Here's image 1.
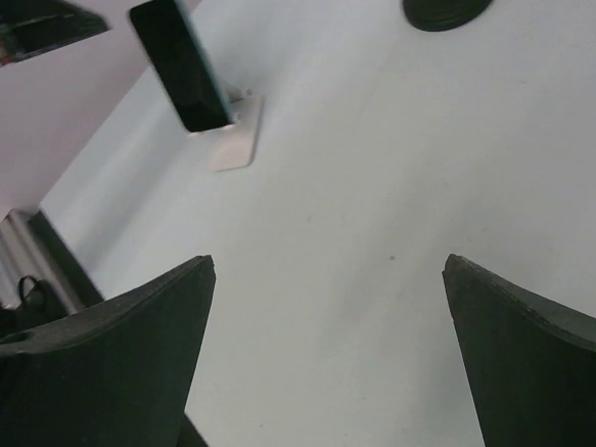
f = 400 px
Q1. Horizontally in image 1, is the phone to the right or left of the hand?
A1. Left.

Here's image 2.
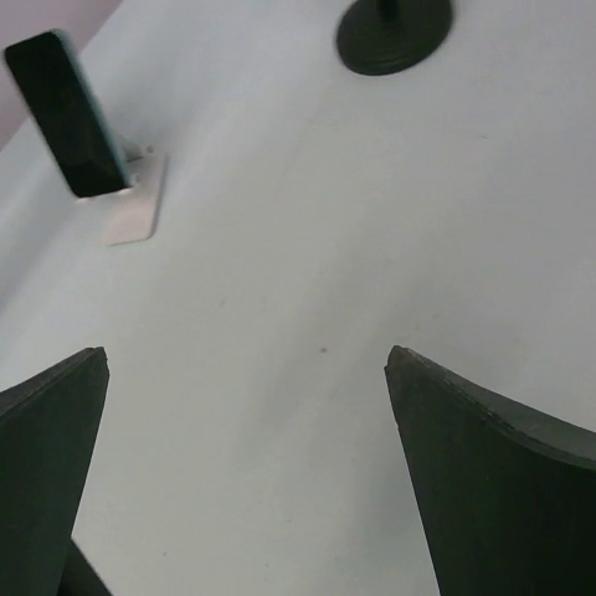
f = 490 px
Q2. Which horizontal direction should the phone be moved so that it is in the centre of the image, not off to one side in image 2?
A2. Right.

